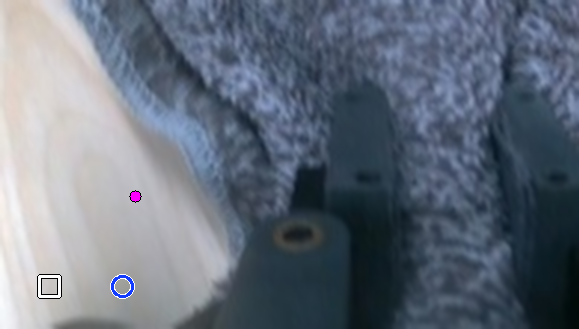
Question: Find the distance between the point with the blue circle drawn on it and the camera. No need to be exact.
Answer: roughly 14 cm

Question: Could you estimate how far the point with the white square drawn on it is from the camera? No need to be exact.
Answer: roughly 14 cm

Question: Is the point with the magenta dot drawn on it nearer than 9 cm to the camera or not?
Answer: nope

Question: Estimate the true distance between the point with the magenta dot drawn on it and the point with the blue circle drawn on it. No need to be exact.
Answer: roughly 2 cm

